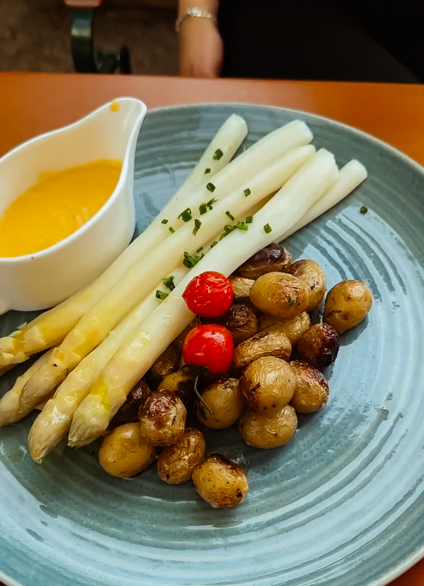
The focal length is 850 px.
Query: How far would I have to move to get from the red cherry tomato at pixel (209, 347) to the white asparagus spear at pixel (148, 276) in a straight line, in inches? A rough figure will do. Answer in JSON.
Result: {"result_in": 3}
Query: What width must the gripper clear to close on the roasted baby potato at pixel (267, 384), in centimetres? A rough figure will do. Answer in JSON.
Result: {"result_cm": 3}
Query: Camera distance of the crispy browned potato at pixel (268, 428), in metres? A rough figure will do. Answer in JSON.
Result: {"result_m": 0.41}
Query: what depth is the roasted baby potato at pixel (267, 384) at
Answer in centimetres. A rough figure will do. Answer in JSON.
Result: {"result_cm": 40}
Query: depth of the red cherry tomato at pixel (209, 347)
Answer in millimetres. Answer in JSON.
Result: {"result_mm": 413}
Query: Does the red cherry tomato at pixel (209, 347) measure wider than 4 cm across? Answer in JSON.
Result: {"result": false}
